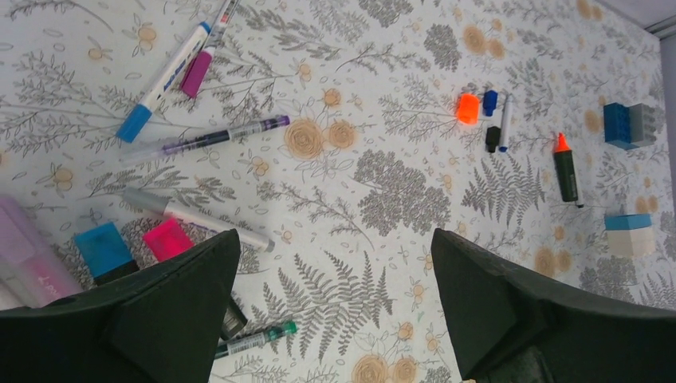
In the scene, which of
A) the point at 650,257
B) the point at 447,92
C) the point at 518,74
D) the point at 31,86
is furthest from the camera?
the point at 650,257

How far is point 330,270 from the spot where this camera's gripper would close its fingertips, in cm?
18.6

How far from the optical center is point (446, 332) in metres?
0.376

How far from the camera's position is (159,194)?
273mm

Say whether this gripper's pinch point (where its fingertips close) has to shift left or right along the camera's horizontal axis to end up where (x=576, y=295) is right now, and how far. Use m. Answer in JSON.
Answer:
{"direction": "right", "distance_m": 0.056}

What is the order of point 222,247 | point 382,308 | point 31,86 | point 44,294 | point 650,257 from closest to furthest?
point 222,247
point 44,294
point 31,86
point 382,308
point 650,257

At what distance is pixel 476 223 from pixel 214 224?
30.0 centimetres

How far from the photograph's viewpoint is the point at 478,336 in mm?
99

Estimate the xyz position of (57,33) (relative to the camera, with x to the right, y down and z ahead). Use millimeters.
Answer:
(-213, -122, 257)

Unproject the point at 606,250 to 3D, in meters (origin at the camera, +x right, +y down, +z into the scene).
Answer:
(0.412, 0.085, 0.524)

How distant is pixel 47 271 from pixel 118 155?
9.3 centimetres

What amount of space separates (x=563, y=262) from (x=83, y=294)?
1.805 ft

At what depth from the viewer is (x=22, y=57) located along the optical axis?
0.246 m

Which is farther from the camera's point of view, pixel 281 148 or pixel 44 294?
pixel 281 148

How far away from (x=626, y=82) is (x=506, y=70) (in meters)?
0.321

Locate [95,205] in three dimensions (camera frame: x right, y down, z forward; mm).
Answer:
(-183, 8, 253)

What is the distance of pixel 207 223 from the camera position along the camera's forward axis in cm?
27.6

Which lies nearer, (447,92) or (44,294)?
(44,294)

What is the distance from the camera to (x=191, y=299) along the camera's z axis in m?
0.102

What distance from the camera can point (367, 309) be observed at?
0.339 metres

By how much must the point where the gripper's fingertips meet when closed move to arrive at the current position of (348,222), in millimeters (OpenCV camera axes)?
(11, 8, 192)

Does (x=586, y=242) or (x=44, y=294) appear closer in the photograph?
(x=44, y=294)

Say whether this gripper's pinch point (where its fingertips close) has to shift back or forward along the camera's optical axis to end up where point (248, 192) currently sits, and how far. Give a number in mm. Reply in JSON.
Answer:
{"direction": "forward", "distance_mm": 154}

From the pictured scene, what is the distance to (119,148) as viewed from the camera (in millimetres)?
265

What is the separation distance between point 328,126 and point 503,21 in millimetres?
334

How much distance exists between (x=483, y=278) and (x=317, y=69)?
11.80 inches

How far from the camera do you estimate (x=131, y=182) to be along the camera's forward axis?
0.266 meters
